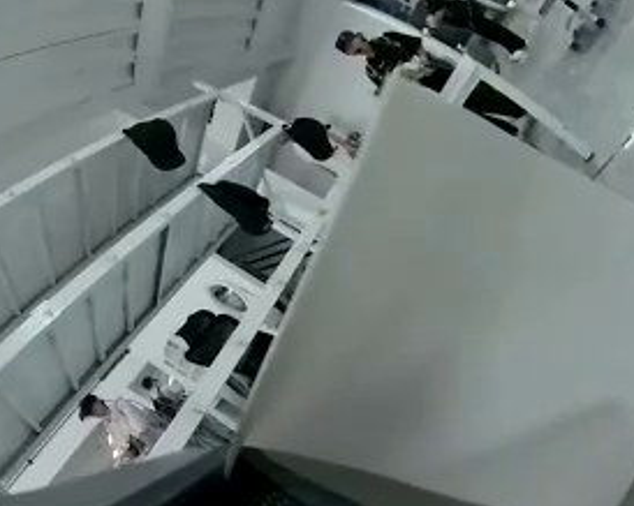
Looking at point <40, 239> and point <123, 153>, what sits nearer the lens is point <40, 239>.
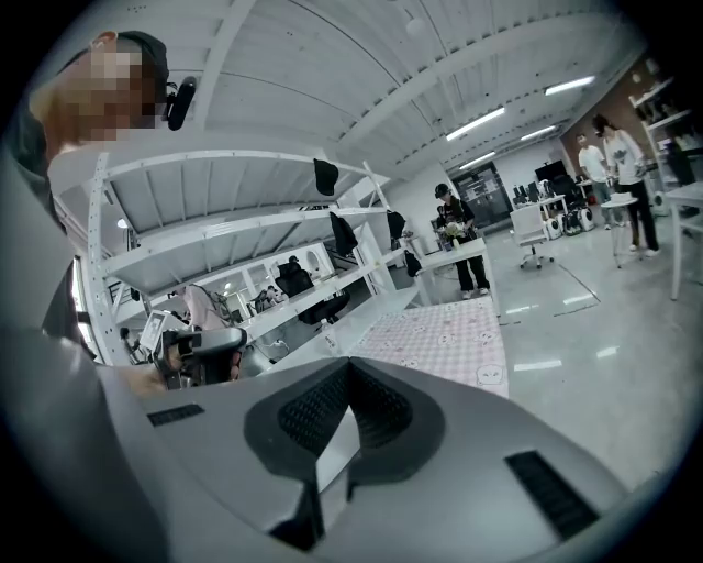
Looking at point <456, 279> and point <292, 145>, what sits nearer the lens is point <292, 145>.
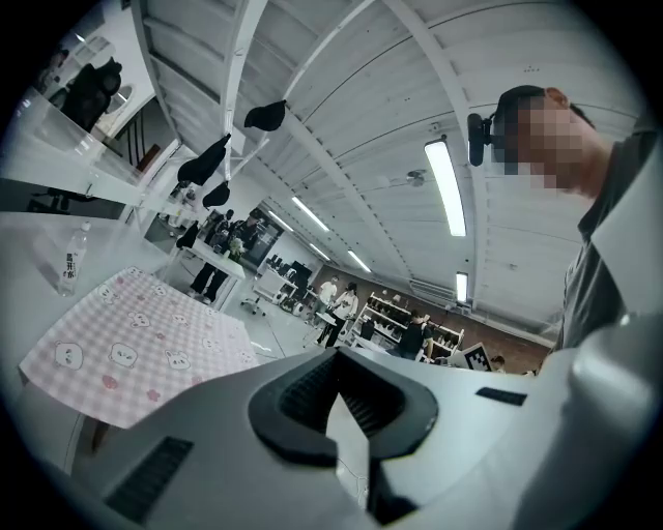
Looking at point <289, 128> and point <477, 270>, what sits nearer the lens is point <289, 128>.
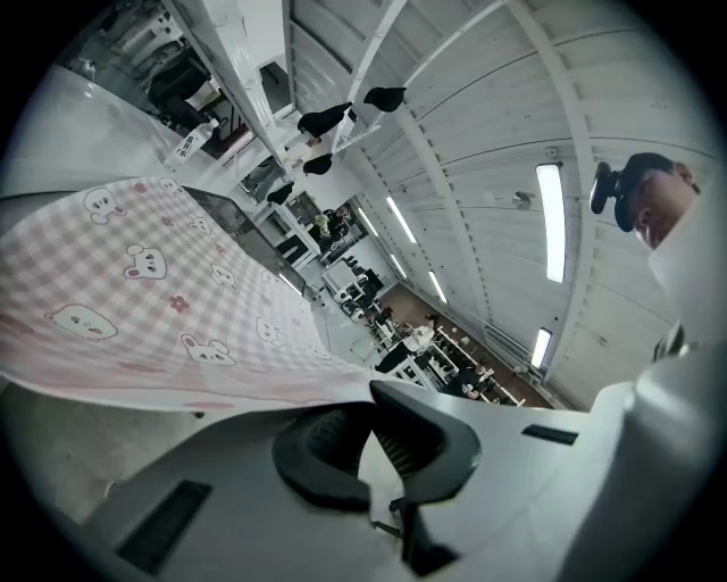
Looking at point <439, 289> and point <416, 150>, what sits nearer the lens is point <416, 150>.
